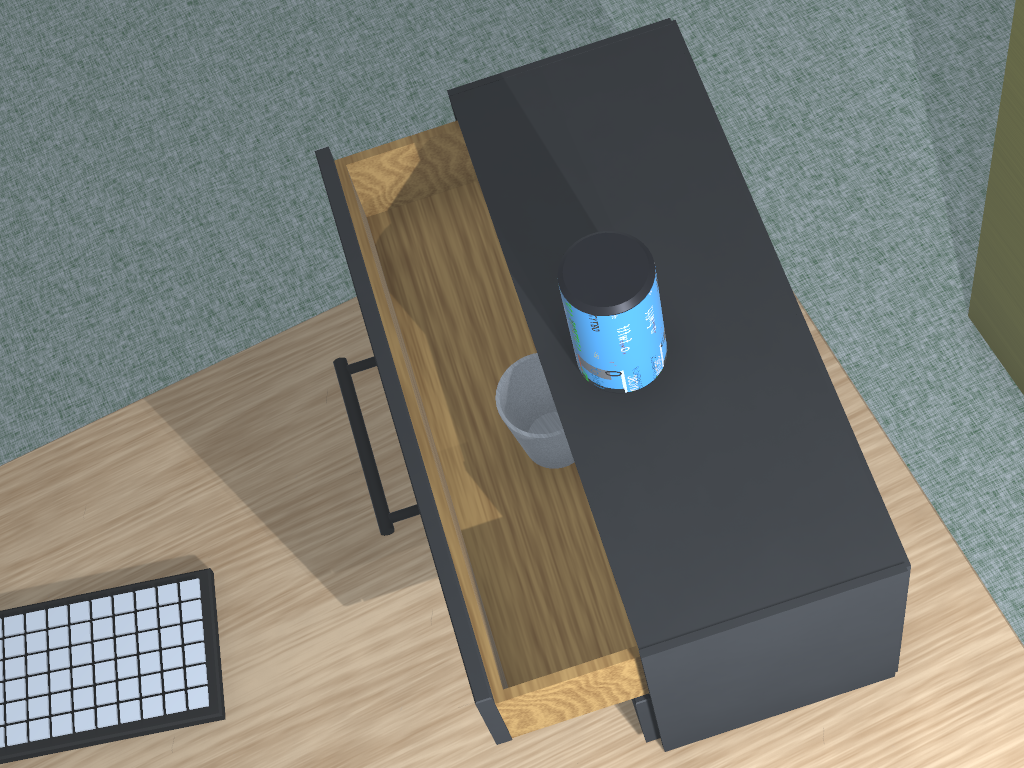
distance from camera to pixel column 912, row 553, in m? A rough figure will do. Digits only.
1.5
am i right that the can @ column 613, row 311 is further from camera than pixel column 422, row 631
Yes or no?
No
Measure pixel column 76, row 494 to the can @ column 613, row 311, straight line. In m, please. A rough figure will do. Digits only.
0.6
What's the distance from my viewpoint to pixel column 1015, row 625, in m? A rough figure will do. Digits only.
2.1
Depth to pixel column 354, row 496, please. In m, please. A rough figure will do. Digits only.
1.6
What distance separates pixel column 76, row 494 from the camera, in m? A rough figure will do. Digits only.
1.6
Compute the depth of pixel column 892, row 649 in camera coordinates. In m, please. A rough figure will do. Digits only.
1.4
